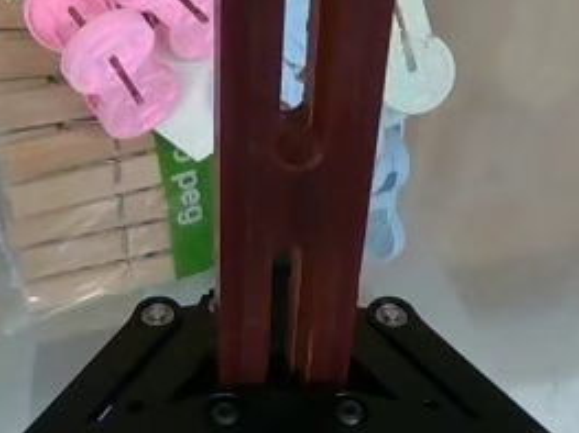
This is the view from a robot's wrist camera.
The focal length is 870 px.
From the viewpoint of this photo, the surface at (549, 227) is 0.389 m away.
The 3D distance between the surface at (190, 89) and the surface at (549, 227) comes to 0.198 m.
A straight line from the surface at (448, 234) to the surface at (575, 174) would be 0.058 m long.
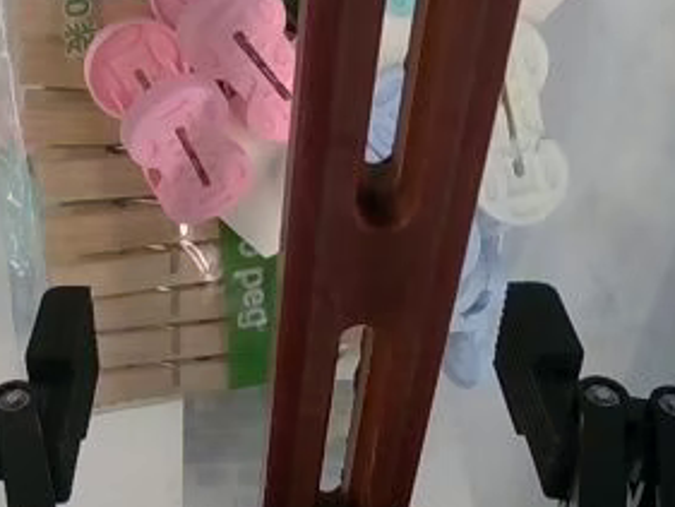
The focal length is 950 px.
From the viewpoint of this photo, the handle near (431, 1) is 0.094 m away.
The 3D distance between the surface at (452, 385) and the handle near (431, 1) comes to 0.228 m.
A straight line from the surface at (440, 472) to the surface at (371, 239) would be 0.234 m long.
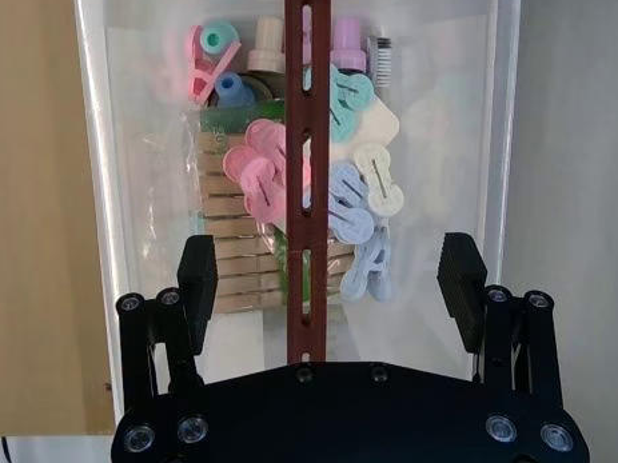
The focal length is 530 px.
From the viewpoint of this photo, the handle near (306, 35) is 0.203 m away.
The 3D distance between the surface at (72, 382) and the handle near (306, 35) comes to 0.405 m.
A straight line from the surface at (387, 8) to the surface at (370, 391) would be 0.307 m long.
